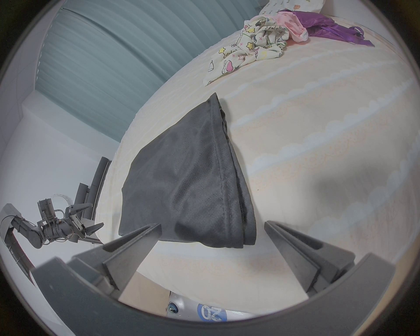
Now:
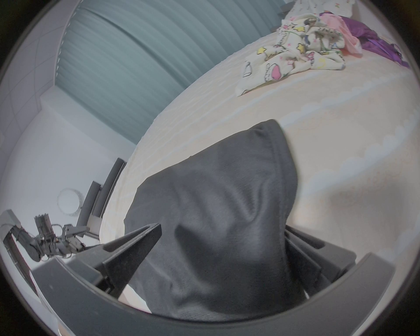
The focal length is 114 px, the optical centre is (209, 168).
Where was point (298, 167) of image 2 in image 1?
[229, 117]
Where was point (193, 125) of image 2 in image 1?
[173, 110]
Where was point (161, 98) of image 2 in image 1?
[142, 93]
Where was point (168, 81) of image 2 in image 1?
[149, 76]
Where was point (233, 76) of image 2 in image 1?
[204, 70]
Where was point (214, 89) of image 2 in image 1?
[189, 82]
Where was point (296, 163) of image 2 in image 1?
[228, 115]
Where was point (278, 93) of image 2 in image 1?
[228, 81]
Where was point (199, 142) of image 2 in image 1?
[177, 120]
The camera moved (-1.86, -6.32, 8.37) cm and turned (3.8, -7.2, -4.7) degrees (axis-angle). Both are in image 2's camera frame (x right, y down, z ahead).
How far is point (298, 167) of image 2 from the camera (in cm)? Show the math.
Same point in image 1: (229, 117)
Lens distortion: too large to triangulate
Depth by eye ≈ 8.2 cm
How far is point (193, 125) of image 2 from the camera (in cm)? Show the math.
Same point in image 1: (173, 110)
Lens distortion: too large to triangulate
Depth by eye ≈ 27.2 cm
